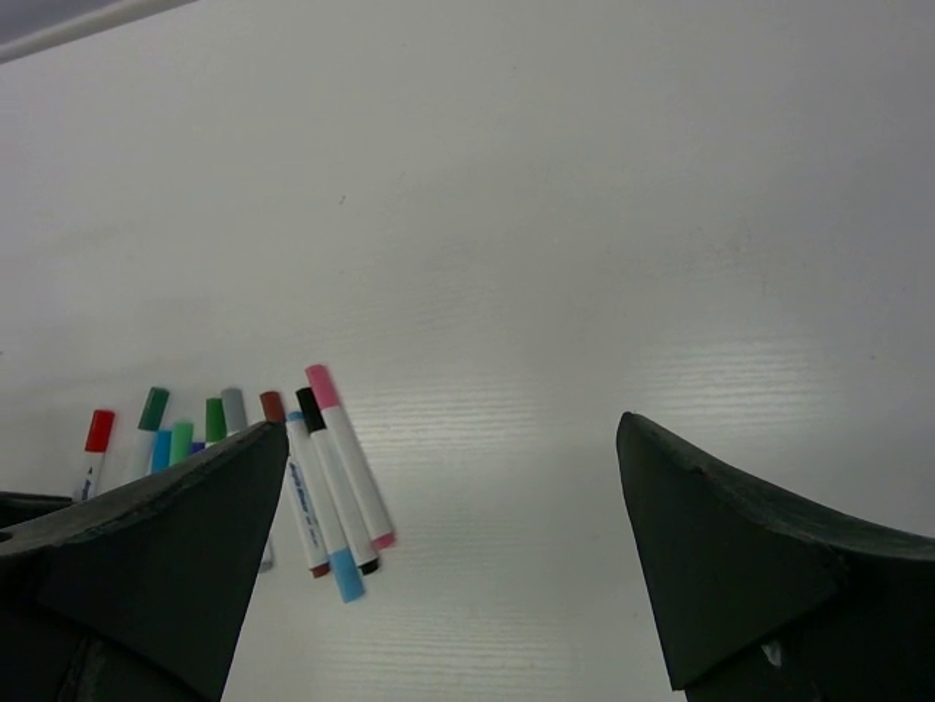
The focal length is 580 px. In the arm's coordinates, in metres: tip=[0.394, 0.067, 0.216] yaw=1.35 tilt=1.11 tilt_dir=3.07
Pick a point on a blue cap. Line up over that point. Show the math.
Blue cap: at (345, 571)
Spot straight below the gripper: (559, 456)
Gap right in the image ~ -0.132 m
Gap up in the image ~ -0.066 m
Image right, in the arm's axes = (cos(yaw), sin(yaw)) = (cos(1.35), sin(1.35)) = (0.219, 0.976)
Image up, in the arm's axes = (-sin(yaw), cos(yaw)) = (-0.976, 0.219)
Move = gap right * image right + gap up * image up = -0.132 * (0.219, 0.976) + (-0.066) * (-0.976, 0.219) = (0.036, -0.143) m
Goal = tip + move = (0.394, 0.067) + (0.036, -0.143) = (0.430, -0.076) m
Length of the move = sqrt(0.036**2 + (-0.143)**2) = 0.147 m
Lined up already (within 0.02 m)? 0.147 >= 0.02, so no
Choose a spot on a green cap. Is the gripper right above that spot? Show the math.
Green cap: at (157, 398)
Spot straight below the gripper: (559, 456)
Gap right in the image ~ -0.281 m
Gap up in the image ~ 0.045 m
Image right, in the arm's axes = (cos(yaw), sin(yaw)) = (cos(1.35), sin(1.35)) = (0.219, 0.976)
Image up, in the arm's axes = (-sin(yaw), cos(yaw)) = (-0.976, 0.219)
Move = gap right * image right + gap up * image up = -0.281 * (0.219, 0.976) + 0.045 * (-0.976, 0.219) = (-0.105, -0.264) m
Goal = tip + move = (0.394, 0.067) + (-0.105, -0.264) = (0.289, -0.197) m
Length of the move = sqrt((-0.105)**2 + (-0.264)**2) = 0.284 m
Lined up (within 0.02 m)? 0.284 >= 0.02, so no
